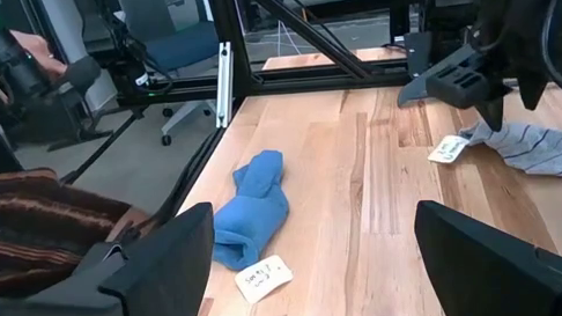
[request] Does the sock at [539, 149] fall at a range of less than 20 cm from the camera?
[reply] Nope.
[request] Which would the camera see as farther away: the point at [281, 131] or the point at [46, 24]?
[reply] The point at [46, 24].
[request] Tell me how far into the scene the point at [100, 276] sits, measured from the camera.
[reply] 6.4 cm.
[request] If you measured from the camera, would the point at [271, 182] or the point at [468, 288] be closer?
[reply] The point at [468, 288].
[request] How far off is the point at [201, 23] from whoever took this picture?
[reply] 240.3 cm.
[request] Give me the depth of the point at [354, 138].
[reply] 52.7 cm.
